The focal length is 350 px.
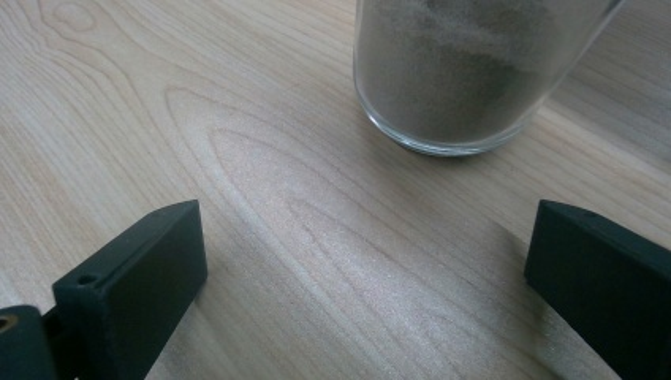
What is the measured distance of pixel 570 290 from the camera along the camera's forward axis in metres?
0.059

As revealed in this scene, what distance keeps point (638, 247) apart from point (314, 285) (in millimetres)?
56

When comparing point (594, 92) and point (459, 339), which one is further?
point (594, 92)

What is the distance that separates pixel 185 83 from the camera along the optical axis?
99 mm

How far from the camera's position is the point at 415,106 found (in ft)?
0.231

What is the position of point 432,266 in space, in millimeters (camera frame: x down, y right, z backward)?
(17, 21, -75)

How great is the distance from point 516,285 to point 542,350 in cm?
1.3

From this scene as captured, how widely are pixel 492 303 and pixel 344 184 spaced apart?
0.137ft

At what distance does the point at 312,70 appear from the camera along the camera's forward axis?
0.102 metres

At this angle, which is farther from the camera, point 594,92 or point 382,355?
point 594,92

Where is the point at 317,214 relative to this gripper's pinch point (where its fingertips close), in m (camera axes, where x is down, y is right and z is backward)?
(-0.001, -0.013, 0.031)

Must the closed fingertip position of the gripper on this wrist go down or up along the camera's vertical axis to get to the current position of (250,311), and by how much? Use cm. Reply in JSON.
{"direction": "down", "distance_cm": 1.9}

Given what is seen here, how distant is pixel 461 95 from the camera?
0.064m

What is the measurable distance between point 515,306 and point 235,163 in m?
0.072

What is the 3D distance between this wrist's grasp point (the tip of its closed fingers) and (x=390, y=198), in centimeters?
3.0

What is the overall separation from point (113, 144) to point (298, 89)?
0.051 m

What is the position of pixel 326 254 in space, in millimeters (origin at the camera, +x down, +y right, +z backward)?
(14, -2, -77)

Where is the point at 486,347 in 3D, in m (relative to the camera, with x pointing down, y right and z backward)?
(0.031, 0.030, -0.068)

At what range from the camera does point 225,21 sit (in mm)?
112

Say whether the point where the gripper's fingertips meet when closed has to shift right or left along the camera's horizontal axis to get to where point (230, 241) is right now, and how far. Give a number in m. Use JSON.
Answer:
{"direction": "left", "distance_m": 0.033}

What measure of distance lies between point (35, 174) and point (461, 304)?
0.106 m

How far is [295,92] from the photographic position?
0.321ft

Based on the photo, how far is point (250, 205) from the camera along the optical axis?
0.270 ft

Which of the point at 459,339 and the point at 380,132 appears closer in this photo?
the point at 459,339

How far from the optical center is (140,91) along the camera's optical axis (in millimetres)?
98
